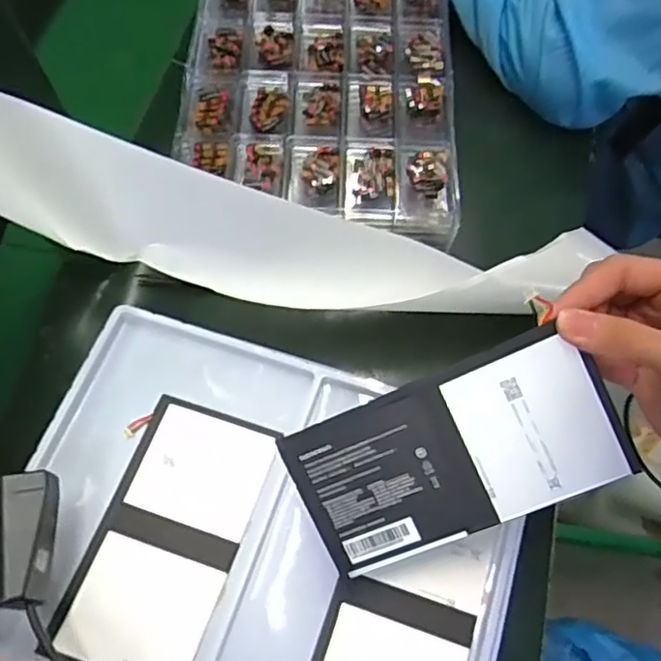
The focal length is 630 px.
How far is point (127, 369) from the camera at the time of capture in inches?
18.13

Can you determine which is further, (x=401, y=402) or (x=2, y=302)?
(x=2, y=302)

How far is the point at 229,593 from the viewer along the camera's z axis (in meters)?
0.39

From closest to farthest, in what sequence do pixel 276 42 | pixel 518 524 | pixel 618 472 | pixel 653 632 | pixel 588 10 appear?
pixel 618 472 < pixel 518 524 < pixel 588 10 < pixel 276 42 < pixel 653 632

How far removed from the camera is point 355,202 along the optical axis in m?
0.45

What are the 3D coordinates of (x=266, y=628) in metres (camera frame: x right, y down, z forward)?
(-0.039, 0.184, 0.385)

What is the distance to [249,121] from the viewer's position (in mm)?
485

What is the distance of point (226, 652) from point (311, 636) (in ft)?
0.17

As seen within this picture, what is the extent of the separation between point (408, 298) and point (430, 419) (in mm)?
116

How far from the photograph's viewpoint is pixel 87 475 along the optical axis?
0.43 meters

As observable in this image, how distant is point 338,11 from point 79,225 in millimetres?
313

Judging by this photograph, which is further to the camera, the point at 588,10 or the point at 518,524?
the point at 588,10

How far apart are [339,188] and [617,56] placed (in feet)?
0.79

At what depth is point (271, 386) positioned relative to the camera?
0.46 m

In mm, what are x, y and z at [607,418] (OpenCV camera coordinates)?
(141, 45, 312)

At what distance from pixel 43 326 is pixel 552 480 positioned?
367 mm

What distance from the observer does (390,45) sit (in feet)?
1.70

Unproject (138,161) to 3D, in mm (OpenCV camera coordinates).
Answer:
(-106, -94, 362)

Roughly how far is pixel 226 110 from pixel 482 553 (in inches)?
14.54

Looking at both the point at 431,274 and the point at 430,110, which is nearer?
the point at 431,274

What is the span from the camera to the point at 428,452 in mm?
334

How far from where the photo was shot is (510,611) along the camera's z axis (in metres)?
0.39

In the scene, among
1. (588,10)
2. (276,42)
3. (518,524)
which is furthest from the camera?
(276,42)
